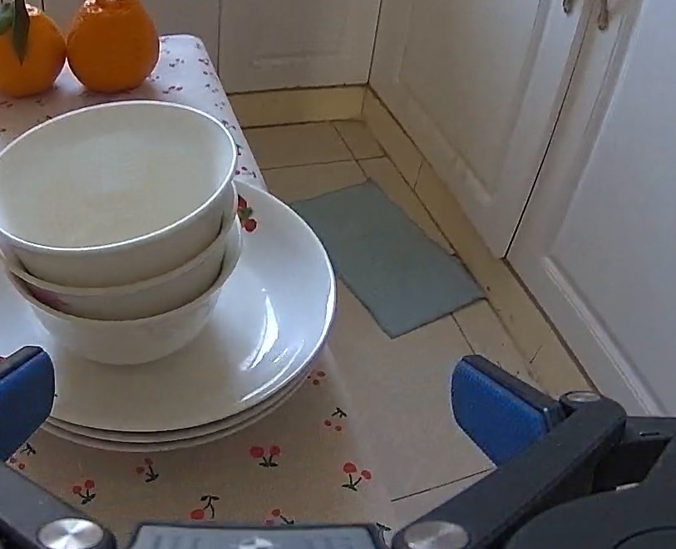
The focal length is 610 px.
What's the length of the vector from the plates at (285, 317) to the surface at (382, 292) (m)?
Answer:
0.822 m
Tell me the distance from the viewpoint to the surface at (382, 292). Report lengths in m.
Answer:
1.132 m
What is the depth value of the plates at (285, 317) (m)?
Answer:
0.317 m
